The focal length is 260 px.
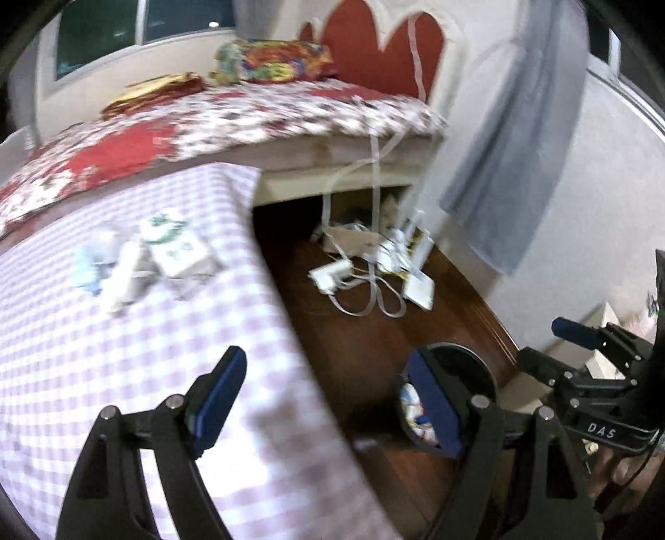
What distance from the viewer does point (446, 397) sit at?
0.07 meters

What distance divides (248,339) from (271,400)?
6.2 centimetres

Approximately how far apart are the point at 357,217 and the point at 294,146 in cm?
52.6

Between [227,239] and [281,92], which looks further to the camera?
[281,92]

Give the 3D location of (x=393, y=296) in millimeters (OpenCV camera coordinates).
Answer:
(234, 47, 856)

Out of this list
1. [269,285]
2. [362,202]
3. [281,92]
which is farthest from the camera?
[362,202]

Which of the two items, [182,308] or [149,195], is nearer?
[182,308]

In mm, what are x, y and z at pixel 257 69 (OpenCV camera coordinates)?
(-339, -1065, 895)

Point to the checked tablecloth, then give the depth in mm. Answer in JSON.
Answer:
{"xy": [125, 353], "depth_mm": 194}

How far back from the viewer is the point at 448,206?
0.64 meters

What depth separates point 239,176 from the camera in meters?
0.50

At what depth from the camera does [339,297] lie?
82.4 cm

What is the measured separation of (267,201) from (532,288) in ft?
2.76

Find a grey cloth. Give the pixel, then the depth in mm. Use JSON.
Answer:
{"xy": [507, 166], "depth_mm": 433}

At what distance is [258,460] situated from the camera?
158mm

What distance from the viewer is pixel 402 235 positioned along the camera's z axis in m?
1.03

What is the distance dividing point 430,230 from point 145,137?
1.01 meters

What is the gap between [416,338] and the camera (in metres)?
0.76

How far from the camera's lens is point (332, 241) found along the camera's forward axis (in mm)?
860

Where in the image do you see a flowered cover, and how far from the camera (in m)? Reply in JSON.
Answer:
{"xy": [249, 116], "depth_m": 0.471}
